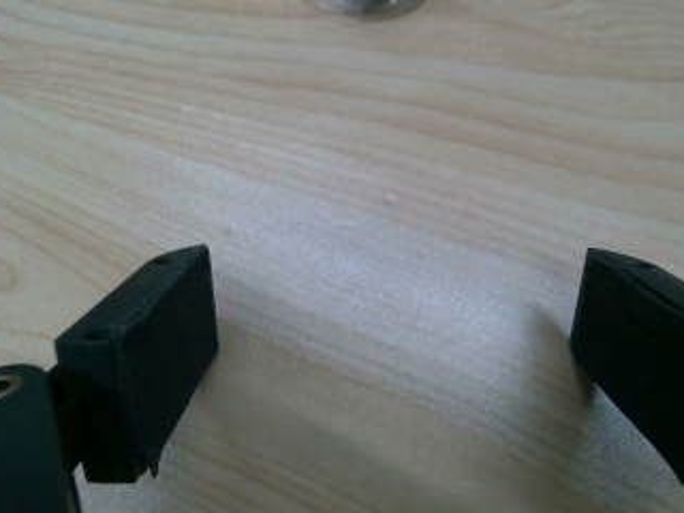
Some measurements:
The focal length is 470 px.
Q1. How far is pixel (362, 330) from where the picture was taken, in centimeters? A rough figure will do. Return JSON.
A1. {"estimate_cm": 10}

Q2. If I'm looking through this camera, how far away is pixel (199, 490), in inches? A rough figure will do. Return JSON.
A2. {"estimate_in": 4}

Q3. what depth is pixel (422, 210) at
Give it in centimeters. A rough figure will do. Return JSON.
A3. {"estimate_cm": 12}

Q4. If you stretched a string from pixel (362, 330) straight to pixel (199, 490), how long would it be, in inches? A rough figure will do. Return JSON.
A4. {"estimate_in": 2}

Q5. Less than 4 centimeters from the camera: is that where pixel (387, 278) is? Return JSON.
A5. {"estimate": false}

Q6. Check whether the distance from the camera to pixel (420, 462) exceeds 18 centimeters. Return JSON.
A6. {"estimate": false}

